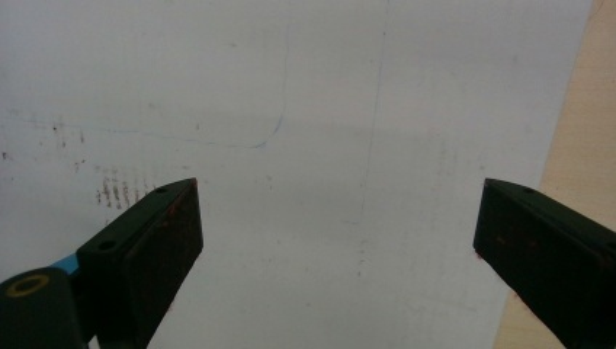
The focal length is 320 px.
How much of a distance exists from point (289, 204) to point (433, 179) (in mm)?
127

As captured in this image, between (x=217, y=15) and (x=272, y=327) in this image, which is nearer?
(x=217, y=15)

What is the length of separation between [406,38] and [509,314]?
25.4cm

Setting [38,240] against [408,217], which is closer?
[408,217]

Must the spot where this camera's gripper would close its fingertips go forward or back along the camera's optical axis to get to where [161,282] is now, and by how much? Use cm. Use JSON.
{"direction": "back", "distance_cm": 4.1}

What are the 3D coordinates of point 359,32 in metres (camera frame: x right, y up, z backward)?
(0.041, 0.112, -0.249)

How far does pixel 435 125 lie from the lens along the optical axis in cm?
25.2

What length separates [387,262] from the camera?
0.285m

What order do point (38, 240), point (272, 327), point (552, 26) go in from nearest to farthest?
point (552, 26)
point (272, 327)
point (38, 240)

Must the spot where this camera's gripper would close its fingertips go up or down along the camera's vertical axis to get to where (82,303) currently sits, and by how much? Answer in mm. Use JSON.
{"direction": "down", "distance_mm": 17}

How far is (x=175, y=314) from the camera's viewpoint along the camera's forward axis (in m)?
0.344

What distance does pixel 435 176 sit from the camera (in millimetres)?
261

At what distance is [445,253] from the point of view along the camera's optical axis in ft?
0.895

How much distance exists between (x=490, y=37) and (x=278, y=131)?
180mm

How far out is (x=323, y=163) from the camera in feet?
0.911

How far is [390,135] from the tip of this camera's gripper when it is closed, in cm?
16.5

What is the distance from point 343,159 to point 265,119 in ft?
0.254

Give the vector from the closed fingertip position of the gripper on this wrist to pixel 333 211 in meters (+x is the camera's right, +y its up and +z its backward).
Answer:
(0.014, -0.027, -0.173)

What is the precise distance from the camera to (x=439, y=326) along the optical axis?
0.945 feet

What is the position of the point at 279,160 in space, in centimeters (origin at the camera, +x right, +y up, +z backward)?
(-2.5, 1.2, -28.6)

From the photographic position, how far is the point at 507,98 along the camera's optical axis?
23.8 cm

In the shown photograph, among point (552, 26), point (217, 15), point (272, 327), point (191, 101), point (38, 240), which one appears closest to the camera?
point (552, 26)

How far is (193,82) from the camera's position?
28.7 cm

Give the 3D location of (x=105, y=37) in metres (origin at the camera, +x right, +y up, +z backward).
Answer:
(-0.191, 0.130, -0.296)

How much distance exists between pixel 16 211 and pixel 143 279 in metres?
0.426

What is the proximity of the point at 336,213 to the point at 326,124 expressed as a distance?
0.261 ft

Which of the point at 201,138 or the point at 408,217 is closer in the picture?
the point at 408,217
